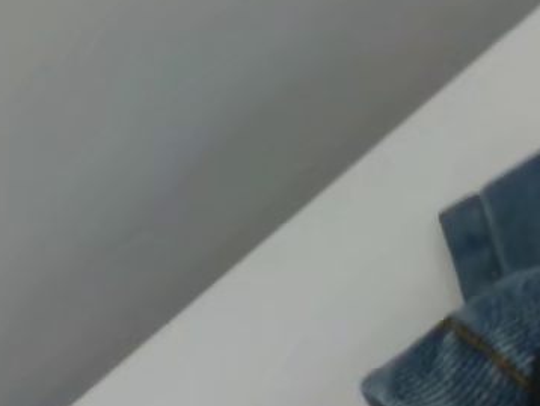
Relative to the camera, the surface at [325, 344] sits at a depth of 354 mm.
From the viewpoint of this photo, the surface at [145, 36] is 393 mm away.
The photo places the surface at [122, 390] at a depth of 399 mm.
The actual distance between the surface at [38, 144] and the surface at [325, 344] is close to 157 mm.
The z-distance from the camera to the surface at [38, 144] is 408 mm.
The surface at [460, 195] is at a depth of 354 mm.
Measured in 3D, the distance from the surface at [460, 195] to the surface at [122, 390] is 166 mm.
Going straight from the surface at [377, 44] to the surface at [145, 36] covers 104 mm.
